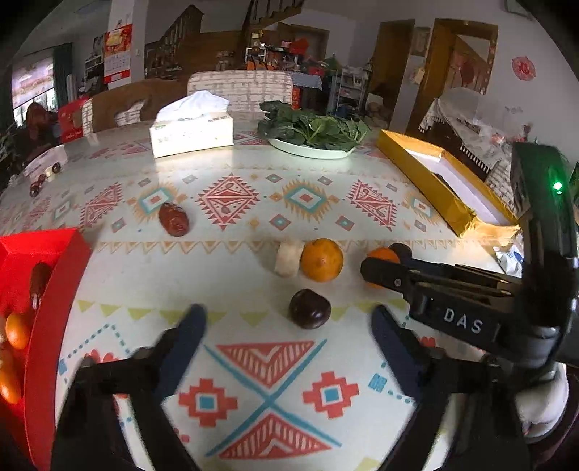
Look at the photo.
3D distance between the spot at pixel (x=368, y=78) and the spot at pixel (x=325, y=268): 4.08 m.
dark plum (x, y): (x=309, y=308)
